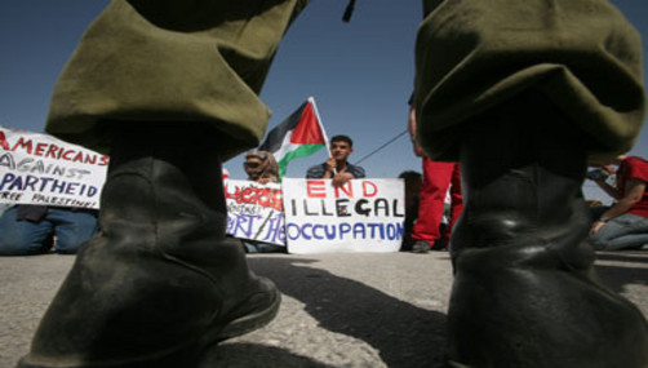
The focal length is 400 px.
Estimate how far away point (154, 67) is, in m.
0.78
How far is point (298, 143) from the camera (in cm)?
423.6
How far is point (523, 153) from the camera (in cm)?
76.0
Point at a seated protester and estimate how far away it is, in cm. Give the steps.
Pixel: (261, 174)
Opposite edges: (261, 151), (262, 252)
Apparent size = sqrt((262 - 261)**2 + (252 - 151)**2) = 101 px
Actual size ~ 79.7 cm
Depth = focal length * actual size / apparent size = 400 * 79.7 / 101 = 315.6 cm
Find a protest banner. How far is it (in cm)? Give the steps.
Pixel: (344, 216)
Opposite edges: (285, 216), (404, 216)
Apparent size = 404 - 285 = 119 px
Actual size ~ 86.4 cm
Depth = focal length * actual size / apparent size = 400 * 86.4 / 119 = 290.4 cm
